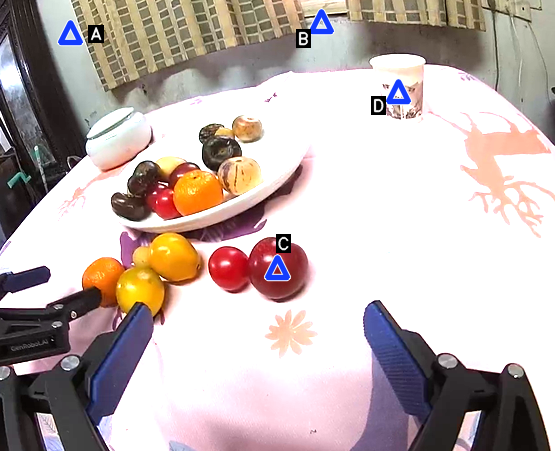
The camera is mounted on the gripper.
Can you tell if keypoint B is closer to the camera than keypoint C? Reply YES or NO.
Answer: NO
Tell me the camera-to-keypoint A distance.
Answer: Approximately 32.5 inches.
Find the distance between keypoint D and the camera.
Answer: Somewhere near 11.2 inches.
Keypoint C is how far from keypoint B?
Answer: Best guess: 37.7 inches.
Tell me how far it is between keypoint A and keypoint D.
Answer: Roughly 60.2 inches.
